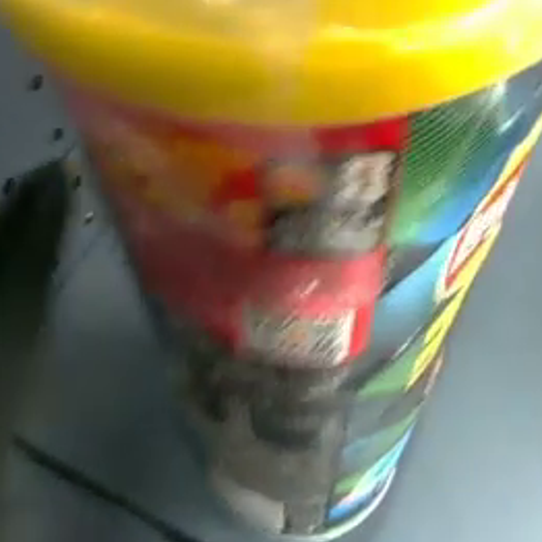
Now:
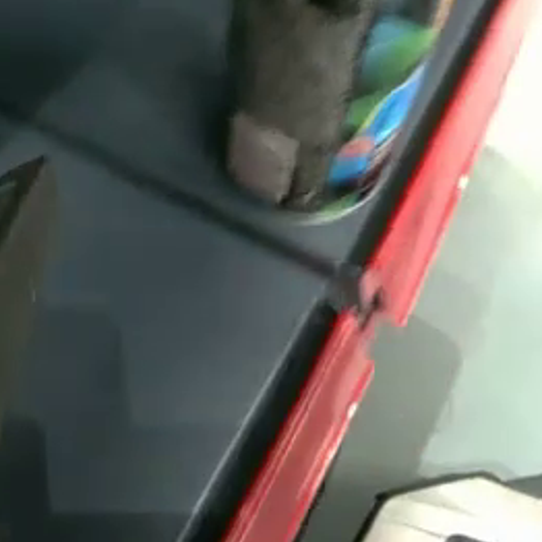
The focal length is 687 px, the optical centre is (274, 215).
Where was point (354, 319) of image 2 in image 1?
out of view
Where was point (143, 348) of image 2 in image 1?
out of view
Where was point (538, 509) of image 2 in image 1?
out of view
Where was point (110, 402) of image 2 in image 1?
out of view
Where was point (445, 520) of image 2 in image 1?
out of view
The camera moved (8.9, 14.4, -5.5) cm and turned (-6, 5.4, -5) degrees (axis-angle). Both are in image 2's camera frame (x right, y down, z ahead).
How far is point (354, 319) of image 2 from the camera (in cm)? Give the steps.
Same point in image 1: out of view, so can't triangulate
Estimated depth ≈ 24.8 cm
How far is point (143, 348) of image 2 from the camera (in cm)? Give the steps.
Same point in image 1: out of view, so can't triangulate
Estimated depth ≈ 22.8 cm
